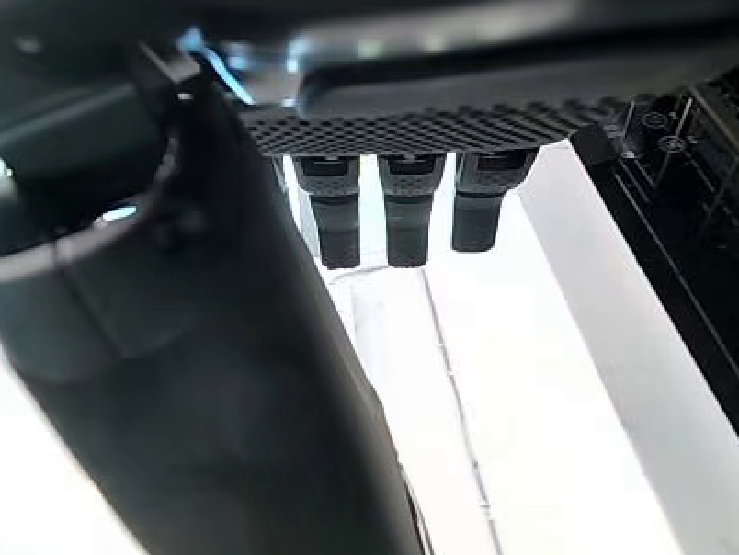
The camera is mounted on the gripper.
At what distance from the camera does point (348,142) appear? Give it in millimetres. 79 millimetres
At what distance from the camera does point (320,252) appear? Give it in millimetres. 168 millimetres
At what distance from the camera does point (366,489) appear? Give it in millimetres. 67 millimetres
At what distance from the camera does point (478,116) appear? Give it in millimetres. 76 millimetres
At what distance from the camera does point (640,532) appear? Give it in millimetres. 192 millimetres
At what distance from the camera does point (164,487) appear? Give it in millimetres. 59 millimetres
